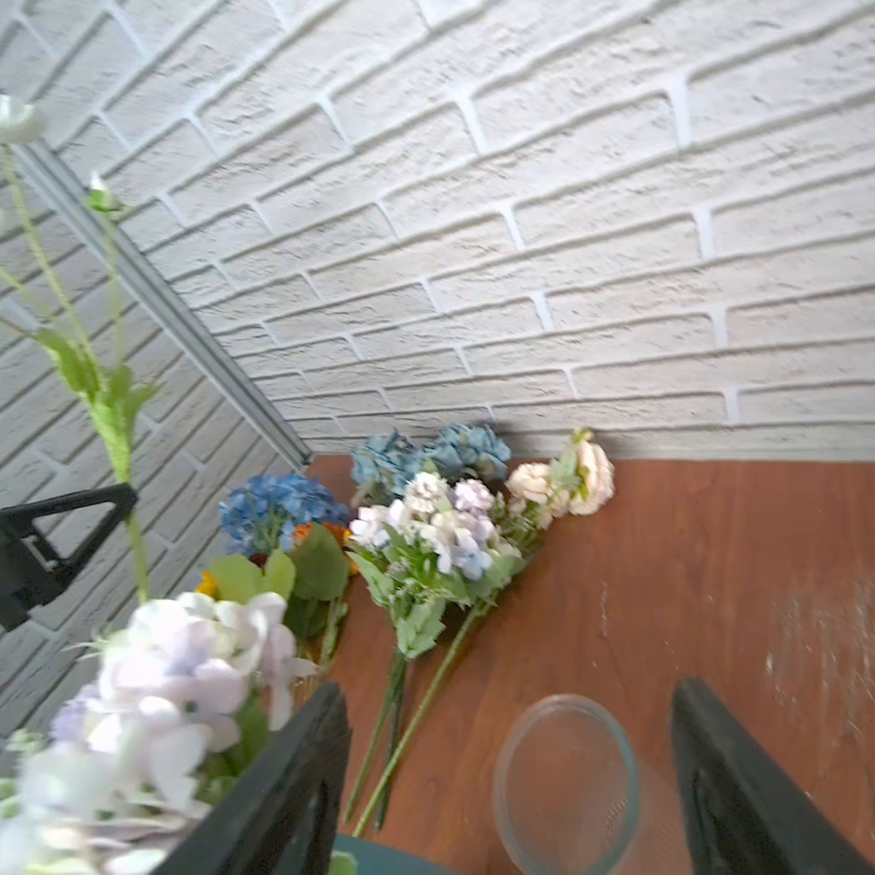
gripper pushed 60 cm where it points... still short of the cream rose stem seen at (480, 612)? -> No
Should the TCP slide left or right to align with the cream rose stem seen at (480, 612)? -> Left
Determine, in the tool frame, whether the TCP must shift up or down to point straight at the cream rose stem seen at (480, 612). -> Down
